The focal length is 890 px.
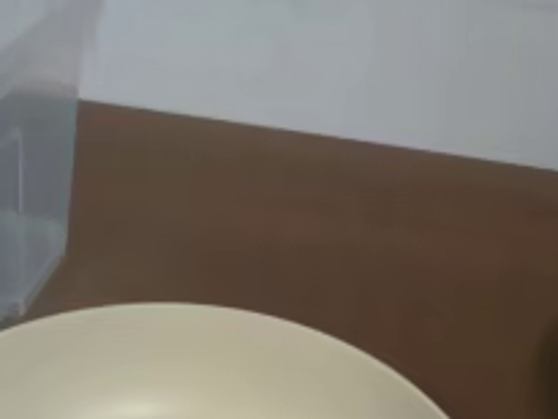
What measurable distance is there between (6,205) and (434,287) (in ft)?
0.741

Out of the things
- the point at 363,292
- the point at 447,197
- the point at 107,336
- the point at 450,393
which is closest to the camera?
the point at 107,336

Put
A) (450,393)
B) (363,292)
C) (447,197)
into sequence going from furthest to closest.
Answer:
1. (447,197)
2. (363,292)
3. (450,393)

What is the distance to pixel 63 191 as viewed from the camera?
0.431 m

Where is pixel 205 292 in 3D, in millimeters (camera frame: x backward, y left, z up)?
(-445, 36, -42)

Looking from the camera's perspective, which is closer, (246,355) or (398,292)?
(246,355)

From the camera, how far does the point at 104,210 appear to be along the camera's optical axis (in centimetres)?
50.6

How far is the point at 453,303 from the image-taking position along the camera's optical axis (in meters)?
0.455

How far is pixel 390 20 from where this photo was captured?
1.947 ft

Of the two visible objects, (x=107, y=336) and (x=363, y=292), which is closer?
(x=107, y=336)

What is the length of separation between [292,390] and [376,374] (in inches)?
1.43

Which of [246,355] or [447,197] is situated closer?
[246,355]

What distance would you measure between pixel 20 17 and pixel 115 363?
0.188 m

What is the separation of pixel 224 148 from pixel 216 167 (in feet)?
0.102

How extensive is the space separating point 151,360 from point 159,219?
173mm

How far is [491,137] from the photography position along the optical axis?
0.617 m

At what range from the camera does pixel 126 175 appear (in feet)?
1.809

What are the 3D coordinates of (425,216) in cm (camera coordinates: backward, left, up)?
(-54.0, -9.1, -0.4)

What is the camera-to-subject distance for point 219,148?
0.598 m

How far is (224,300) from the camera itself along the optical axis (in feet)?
1.440

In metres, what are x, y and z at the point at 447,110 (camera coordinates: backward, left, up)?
(-0.614, -0.118, 0.069)

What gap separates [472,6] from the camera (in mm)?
581

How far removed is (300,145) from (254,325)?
0.289 m
